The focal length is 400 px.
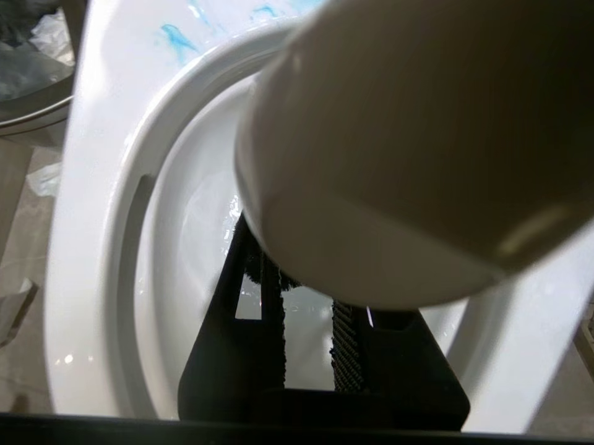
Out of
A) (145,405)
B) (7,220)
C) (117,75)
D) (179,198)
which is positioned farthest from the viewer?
(7,220)

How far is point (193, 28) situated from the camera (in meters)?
0.267

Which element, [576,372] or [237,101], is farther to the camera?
[576,372]

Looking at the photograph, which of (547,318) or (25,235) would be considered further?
(25,235)

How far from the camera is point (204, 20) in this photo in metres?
0.267

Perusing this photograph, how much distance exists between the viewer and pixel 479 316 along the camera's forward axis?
0.321 meters

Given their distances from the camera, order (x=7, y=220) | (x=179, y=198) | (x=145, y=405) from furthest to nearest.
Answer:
1. (x=7, y=220)
2. (x=179, y=198)
3. (x=145, y=405)

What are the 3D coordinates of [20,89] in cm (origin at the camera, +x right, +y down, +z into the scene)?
(-31.2, -15.0, 41.9)

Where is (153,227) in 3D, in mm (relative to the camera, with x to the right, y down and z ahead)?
(-127, 4, 339)

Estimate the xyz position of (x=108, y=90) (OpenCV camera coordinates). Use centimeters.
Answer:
(-13.2, -9.2, 26.6)

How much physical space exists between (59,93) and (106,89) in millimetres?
169

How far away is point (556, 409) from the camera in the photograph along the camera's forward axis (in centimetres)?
71.0

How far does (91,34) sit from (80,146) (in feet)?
0.255

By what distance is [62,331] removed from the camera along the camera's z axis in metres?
0.268

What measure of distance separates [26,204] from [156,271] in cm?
50.9

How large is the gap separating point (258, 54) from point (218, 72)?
33mm

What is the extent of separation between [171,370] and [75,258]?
0.460 ft

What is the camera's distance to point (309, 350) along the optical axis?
1.342 ft

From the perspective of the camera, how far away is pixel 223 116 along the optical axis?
0.351 m

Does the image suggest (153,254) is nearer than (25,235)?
Yes

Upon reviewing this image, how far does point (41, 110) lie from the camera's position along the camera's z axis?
383 millimetres

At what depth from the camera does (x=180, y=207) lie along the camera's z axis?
1.223 feet

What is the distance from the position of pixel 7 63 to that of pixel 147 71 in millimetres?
284
